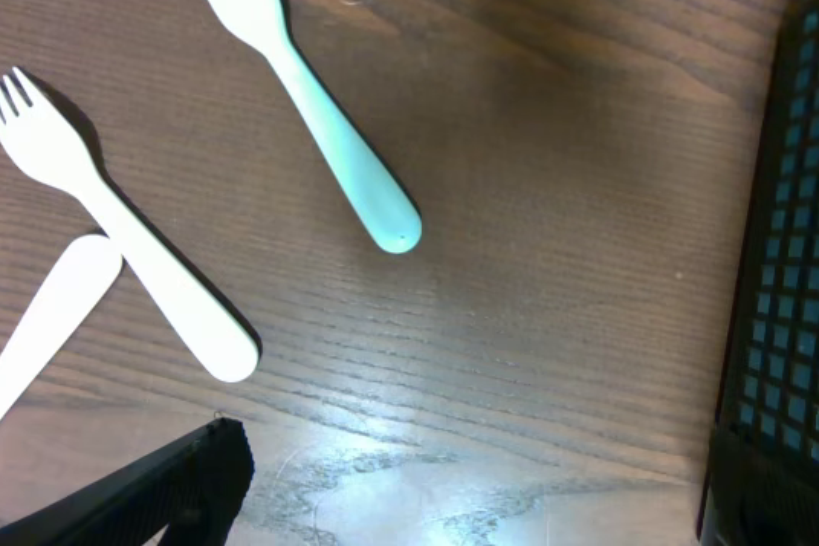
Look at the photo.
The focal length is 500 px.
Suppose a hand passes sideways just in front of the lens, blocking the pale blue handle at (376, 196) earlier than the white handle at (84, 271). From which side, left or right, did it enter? right
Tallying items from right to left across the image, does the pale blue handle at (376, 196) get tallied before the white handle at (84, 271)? yes
